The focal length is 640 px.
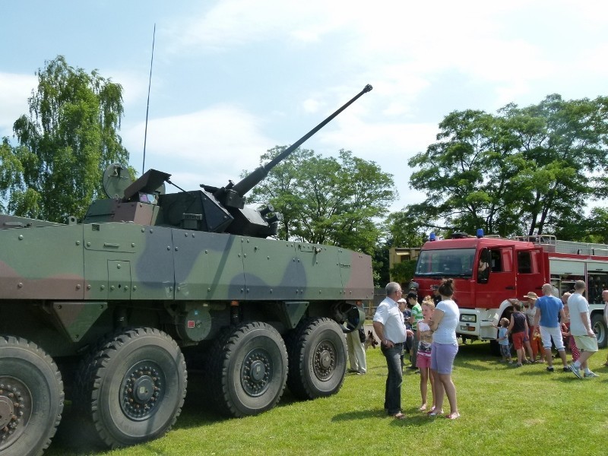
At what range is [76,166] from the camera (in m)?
22.7

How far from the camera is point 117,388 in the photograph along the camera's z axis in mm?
6137

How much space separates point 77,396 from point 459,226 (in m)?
22.8

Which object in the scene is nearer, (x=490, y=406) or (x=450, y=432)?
(x=450, y=432)

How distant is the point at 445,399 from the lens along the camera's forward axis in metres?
8.55

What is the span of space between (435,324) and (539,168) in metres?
20.8

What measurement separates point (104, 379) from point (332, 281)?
13.0ft

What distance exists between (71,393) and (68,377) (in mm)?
776

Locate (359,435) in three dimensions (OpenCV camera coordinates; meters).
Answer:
(0.58, 2.16, 6.72)

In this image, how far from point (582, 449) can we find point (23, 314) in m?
5.38

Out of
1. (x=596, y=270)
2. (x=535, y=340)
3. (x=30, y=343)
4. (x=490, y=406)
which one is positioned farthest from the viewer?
(x=596, y=270)

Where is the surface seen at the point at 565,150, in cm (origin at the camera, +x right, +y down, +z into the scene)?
(1110, -328, 2734)

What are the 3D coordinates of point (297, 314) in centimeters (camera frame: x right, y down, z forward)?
(-9, 115, 859)

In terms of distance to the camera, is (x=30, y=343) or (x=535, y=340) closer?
(x=30, y=343)

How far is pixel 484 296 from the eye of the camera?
13617 millimetres

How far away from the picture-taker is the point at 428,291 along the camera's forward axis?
47.5 feet

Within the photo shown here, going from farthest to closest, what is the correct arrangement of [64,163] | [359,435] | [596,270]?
[64,163] → [596,270] → [359,435]

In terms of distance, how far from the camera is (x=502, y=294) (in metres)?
13.7

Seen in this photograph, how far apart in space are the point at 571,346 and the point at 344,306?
15.5 ft

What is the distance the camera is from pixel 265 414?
7.82m

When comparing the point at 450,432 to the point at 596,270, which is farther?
the point at 596,270

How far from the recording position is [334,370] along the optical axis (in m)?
9.16

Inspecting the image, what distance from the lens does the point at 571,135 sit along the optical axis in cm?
2719
